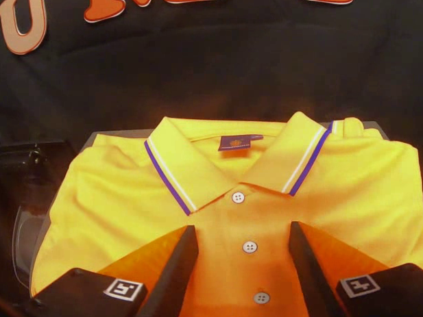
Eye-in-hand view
the square black-and-white marker at pixel x=122, y=289 distance from the spot at pixel x=379, y=96 (mm): 782
the spot at pixel x=86, y=169 distance from lens (mm): 213
camera proximity the square black-and-white marker at pixel x=122, y=289 vs the spot at pixel x=135, y=127: square black-and-white marker at pixel x=122, y=289
